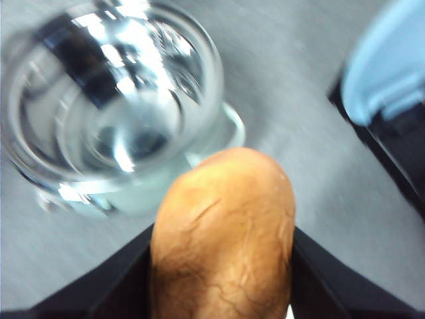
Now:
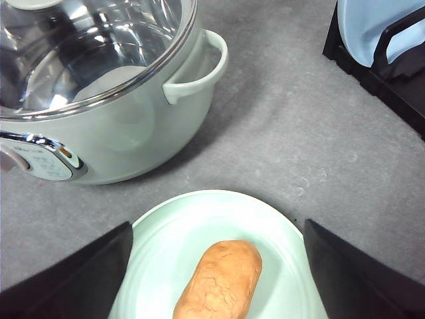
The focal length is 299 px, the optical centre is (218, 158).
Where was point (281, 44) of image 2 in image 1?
[290, 83]
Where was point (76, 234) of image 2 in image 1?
[105, 251]
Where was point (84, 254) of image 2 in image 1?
on the gripper
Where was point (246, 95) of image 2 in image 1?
[254, 133]
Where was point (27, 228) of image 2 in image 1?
[63, 242]
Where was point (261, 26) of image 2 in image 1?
[274, 60]
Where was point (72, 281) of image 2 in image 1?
on the gripper
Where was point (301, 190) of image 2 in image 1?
hidden
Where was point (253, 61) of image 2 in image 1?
[263, 98]
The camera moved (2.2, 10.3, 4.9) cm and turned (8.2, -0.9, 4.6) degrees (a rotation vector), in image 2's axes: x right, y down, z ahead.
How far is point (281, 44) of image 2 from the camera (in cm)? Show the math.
Match in image 1: (290, 83)
Lens distortion: small
Corrected for the turn = (290, 83) rotated by (-8.2, 0.9, -4.6) degrees = (289, 121)
Shift in y = 121 - 44 = 77 px
Pixels from centre = 121 - 158 = -37 px
Depth = (focal length · move down - pixels from centre · move ahead) / shift = (299 · 10.3 - (-37) · 4.9) / 77 = (3079.7 - (-181.3)) / 77 = 3261 / 77 = 42.4 cm
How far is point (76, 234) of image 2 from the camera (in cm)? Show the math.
Match in image 1: (105, 251)
Lens distortion: small
Corrected for the turn = (105, 251) rotated by (-8.2, 0.9, -4.6) degrees = (114, 309)
Shift in y = 309 - 234 = 75 px
Pixels from centre = 309 - 158 = 151 px
Depth = (focal length · move down - pixels from centre · move ahead) / shift = (299 · 10.3 - 151 · 4.9) / 75 = (3079.7 - 739.9) / 75 = 2339.8 / 75 = 31.2 cm
